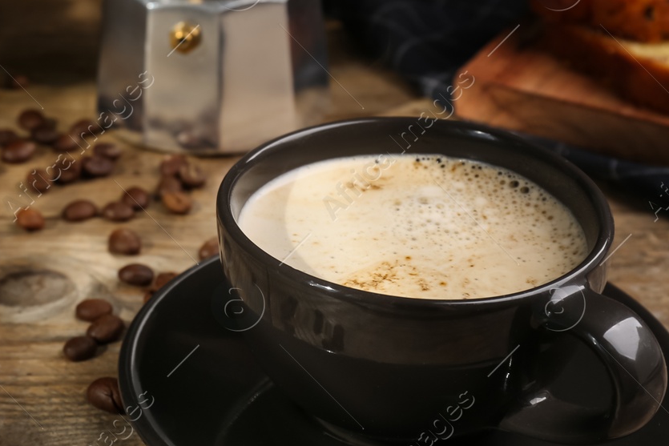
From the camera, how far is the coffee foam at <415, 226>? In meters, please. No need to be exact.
Around 0.46 m
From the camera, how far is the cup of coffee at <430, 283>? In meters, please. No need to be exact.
Around 0.44 m
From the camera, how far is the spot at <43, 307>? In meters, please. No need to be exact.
Around 0.55 m
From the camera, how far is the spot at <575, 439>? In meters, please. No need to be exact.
Around 0.42 m
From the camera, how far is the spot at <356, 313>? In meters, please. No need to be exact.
Around 0.42 m
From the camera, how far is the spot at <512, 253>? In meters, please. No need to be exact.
Around 0.45 m
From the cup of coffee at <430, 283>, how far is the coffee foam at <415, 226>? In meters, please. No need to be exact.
Around 0.03 m
